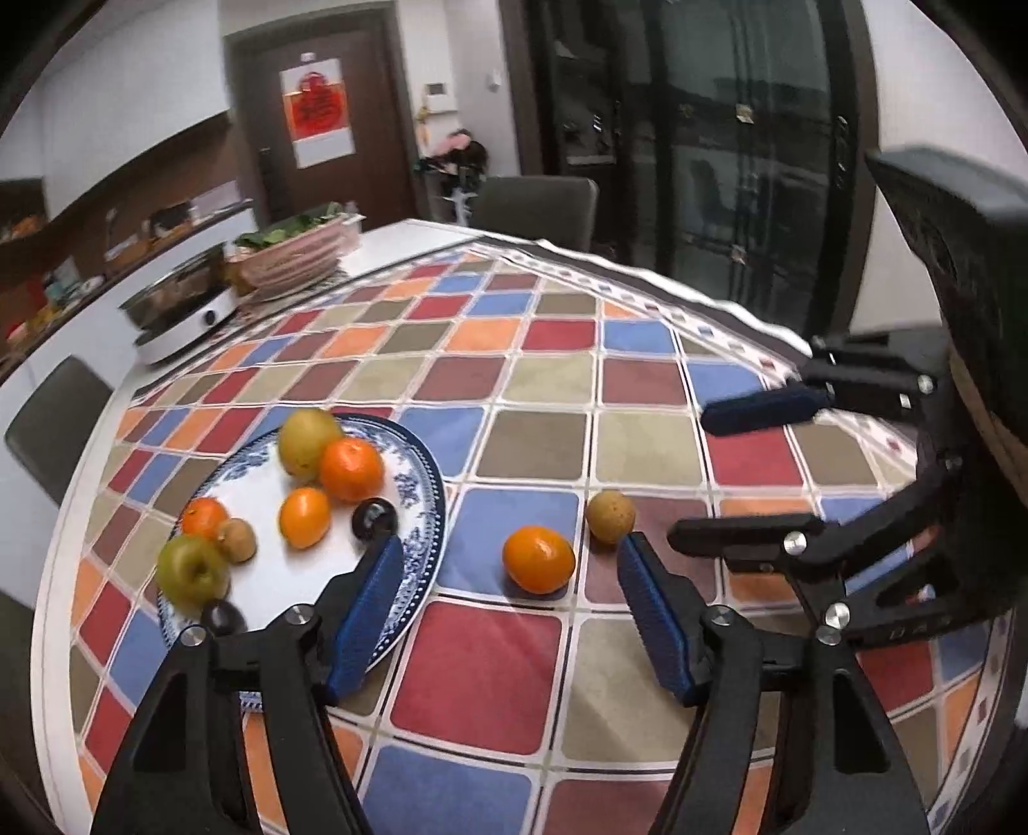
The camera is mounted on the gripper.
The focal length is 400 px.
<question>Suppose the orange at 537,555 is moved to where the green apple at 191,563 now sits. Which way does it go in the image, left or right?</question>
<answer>left</answer>
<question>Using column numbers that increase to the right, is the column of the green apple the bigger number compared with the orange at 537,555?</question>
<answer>no</answer>
